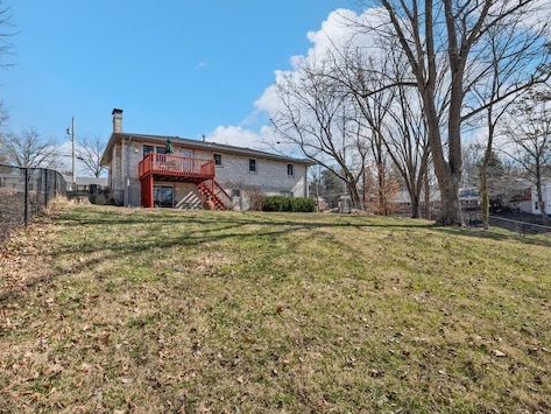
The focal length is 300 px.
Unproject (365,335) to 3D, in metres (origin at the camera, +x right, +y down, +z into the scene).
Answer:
(1.07, 1.55, 3.72)

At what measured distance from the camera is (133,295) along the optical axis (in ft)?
13.1

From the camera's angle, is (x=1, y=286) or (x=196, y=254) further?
(x=196, y=254)

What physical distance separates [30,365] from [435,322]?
4583 mm

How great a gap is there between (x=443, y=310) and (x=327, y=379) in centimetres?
247

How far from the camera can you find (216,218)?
384 inches

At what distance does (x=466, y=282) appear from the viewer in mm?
5636

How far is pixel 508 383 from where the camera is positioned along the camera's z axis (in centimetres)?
313

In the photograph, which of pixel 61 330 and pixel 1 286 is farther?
pixel 1 286

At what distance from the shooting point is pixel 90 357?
2816mm

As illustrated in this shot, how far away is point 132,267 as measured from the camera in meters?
4.85

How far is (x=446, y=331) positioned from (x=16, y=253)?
6526mm

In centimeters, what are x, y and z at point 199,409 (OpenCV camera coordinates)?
(-62, 165, 242)

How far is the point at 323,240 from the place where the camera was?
24.5 ft

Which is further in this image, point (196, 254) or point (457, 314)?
point (196, 254)

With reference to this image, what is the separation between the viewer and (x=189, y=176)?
54.1ft

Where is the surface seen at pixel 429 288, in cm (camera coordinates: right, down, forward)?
(255, 137, 524)

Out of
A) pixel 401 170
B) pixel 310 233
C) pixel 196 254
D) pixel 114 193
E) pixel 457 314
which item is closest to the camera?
pixel 457 314

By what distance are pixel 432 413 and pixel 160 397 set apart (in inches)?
91.3

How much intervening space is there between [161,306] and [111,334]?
28.8 inches

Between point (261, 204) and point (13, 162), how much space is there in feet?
116

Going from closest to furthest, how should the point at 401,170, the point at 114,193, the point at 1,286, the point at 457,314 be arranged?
the point at 1,286 → the point at 457,314 → the point at 114,193 → the point at 401,170

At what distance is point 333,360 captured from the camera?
3.19 m
